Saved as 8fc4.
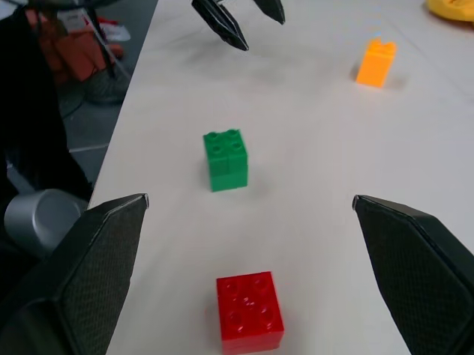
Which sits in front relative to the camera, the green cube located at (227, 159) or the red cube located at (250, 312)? the red cube
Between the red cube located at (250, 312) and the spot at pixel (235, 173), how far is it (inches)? 4.4in
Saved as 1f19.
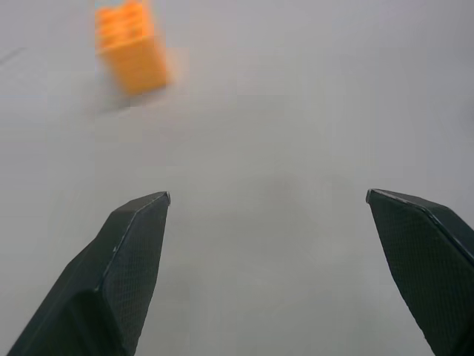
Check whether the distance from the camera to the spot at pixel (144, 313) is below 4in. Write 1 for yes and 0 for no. 1
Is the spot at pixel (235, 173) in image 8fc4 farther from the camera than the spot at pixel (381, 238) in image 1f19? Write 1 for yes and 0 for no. 1
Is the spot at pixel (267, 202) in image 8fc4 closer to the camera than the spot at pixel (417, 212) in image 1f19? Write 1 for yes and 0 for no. 0
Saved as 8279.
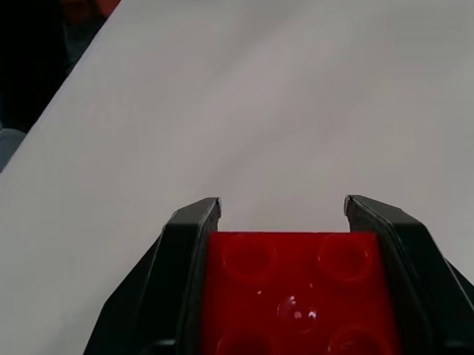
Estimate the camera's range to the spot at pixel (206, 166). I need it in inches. 6.6in
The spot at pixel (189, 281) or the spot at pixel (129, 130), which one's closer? the spot at pixel (189, 281)
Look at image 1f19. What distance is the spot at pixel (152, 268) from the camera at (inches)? 3.2in
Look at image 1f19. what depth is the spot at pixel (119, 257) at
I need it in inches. 2.4in
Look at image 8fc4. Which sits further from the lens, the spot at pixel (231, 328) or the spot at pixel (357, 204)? the spot at pixel (231, 328)
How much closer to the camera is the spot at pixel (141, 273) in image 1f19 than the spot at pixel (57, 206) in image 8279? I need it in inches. 3.5in
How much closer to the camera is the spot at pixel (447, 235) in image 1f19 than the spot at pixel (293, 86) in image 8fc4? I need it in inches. 11.2in
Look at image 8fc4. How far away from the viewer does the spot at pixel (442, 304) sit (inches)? 2.4in
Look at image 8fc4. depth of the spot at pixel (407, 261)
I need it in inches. 2.8in
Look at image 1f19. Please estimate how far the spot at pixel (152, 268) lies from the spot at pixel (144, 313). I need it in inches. 0.5in
